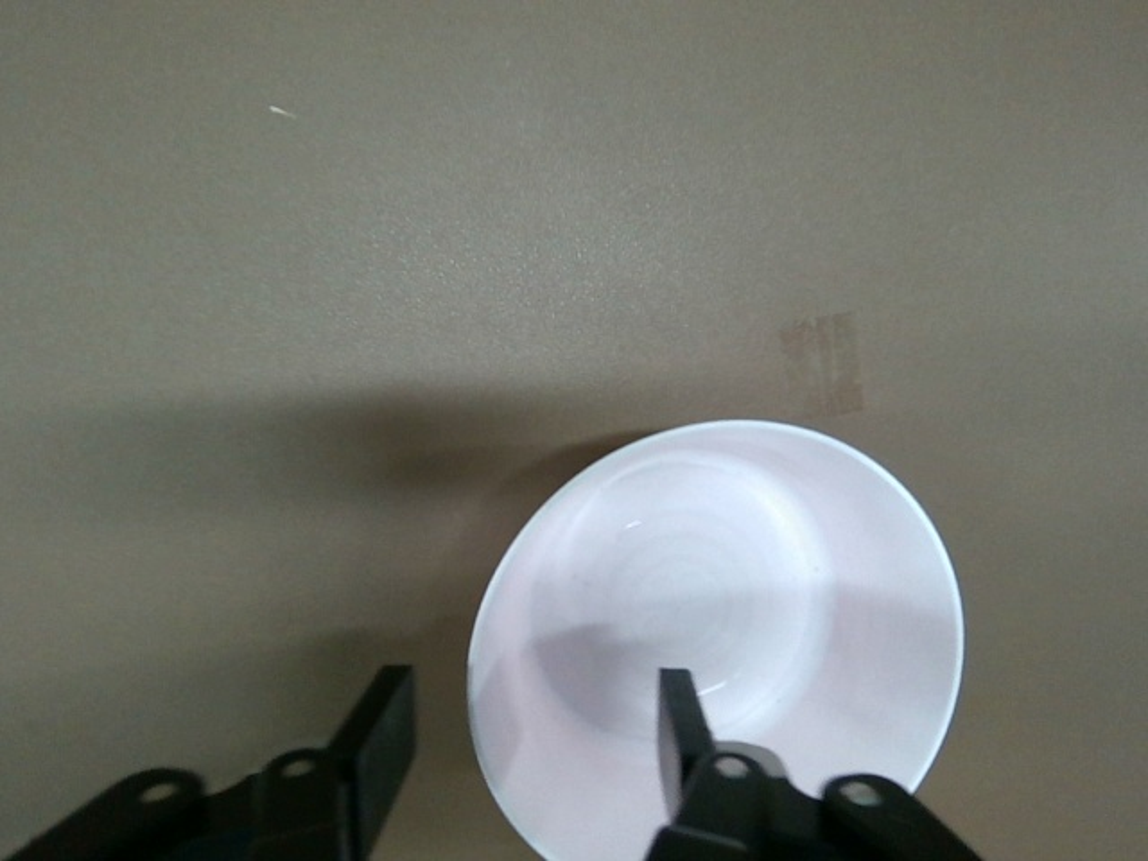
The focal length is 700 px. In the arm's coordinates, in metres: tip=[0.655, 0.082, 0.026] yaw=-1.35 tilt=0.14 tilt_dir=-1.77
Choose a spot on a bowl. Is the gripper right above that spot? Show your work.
Bowl: pixel (718, 612)
Spot straight below the gripper: (529, 648)
Gap right in the picture ≈ 0.056 m
Gap up in the picture ≈ 0.004 m
Picture right, in the arm's axes = (cos(yaw), sin(yaw)) = (cos(-1.35), sin(-1.35)) = (0.219, -0.976)
Picture up, in the arm's axes = (-sin(yaw), cos(yaw)) = (0.976, 0.219)
Move = gap right * picture right + gap up * picture up = 0.056 * (0.219, -0.976) + 0.004 * (0.976, 0.219) = (0.016, -0.054) m
Target = tip + move = (0.655, 0.082) + (0.016, -0.054) = (0.671, 0.028) m
Length of the move = sqrt(0.016^2 + (-0.054)^2) = 0.056 m
Lined up (within 0.02 m)? 0.056 >= 0.02, so no
